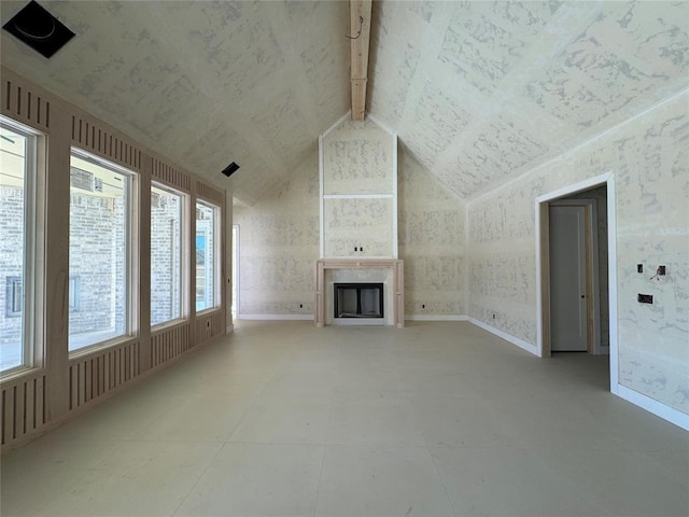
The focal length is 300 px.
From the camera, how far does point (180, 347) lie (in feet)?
13.8

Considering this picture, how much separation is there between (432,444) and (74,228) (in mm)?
3474

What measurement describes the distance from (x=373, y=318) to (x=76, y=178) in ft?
17.7

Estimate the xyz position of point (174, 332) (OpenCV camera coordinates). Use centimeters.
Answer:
(-231, 100, 408)

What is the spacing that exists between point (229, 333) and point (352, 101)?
5053 mm

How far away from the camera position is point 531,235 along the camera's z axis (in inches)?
175

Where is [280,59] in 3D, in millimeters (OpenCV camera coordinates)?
(-805, -2495, 3768)

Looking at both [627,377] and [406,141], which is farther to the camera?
[406,141]

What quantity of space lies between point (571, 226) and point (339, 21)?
14.4 ft

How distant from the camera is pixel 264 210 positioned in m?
7.22

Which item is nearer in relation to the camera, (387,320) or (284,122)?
(284,122)

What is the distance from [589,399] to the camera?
288 centimetres

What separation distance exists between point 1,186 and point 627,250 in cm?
520

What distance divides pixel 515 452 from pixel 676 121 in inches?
113

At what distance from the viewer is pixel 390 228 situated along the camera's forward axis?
667 centimetres

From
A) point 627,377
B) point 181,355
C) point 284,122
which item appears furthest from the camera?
point 284,122

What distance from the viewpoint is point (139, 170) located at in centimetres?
339

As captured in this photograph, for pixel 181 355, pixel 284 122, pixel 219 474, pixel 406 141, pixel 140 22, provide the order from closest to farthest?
pixel 219 474
pixel 140 22
pixel 181 355
pixel 284 122
pixel 406 141

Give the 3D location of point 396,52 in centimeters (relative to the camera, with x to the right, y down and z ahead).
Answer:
(75, -296, 431)

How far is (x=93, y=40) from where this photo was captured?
2262mm

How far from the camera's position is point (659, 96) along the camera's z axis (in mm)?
2461

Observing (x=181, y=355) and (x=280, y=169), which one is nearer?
(x=181, y=355)

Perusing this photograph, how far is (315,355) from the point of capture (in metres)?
4.36
